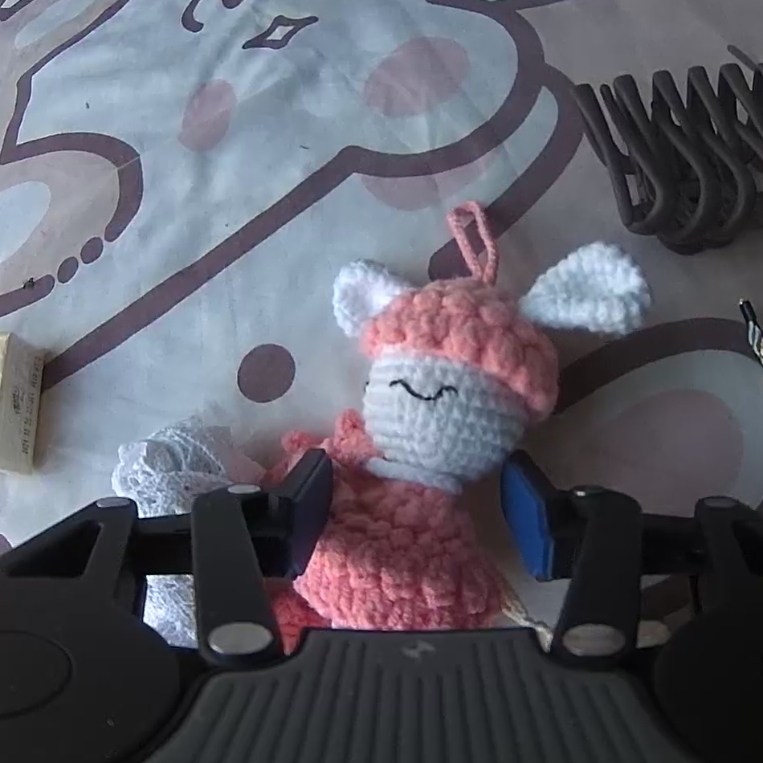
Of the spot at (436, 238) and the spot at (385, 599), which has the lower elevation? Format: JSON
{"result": "spot at (436, 238)"}
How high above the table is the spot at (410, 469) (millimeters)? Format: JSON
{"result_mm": 39}
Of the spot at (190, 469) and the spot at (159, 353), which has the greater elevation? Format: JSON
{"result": "spot at (190, 469)"}
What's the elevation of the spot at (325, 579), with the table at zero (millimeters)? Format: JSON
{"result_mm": 45}
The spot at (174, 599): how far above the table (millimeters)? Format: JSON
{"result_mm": 41}
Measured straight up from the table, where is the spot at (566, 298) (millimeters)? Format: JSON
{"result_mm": 45}
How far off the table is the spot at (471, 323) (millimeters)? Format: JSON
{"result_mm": 49}
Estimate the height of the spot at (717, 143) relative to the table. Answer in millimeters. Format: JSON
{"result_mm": 42}
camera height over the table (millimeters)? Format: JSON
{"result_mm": 191}
